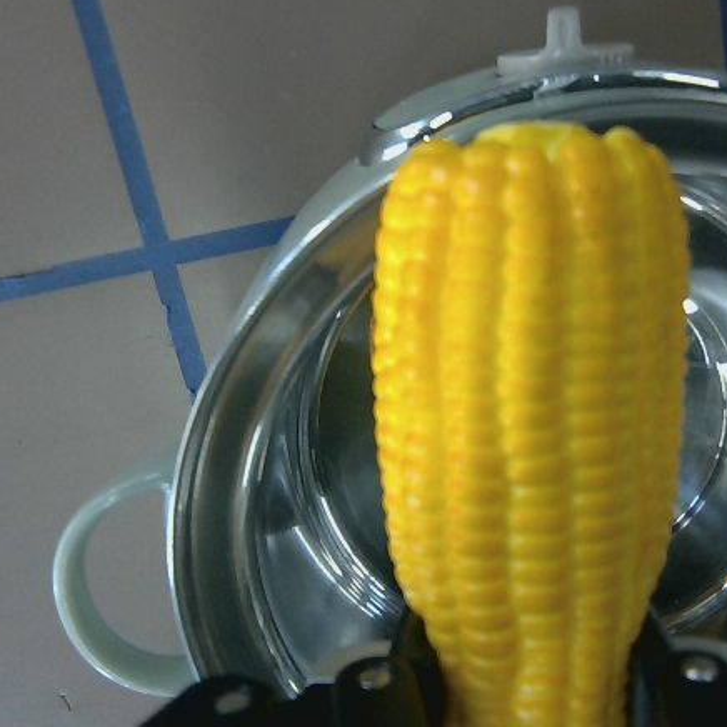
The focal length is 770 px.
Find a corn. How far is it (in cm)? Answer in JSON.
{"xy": [529, 330], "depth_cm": 10.6}
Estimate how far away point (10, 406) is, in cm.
32.1
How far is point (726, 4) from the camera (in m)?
0.301
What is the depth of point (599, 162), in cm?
10.6
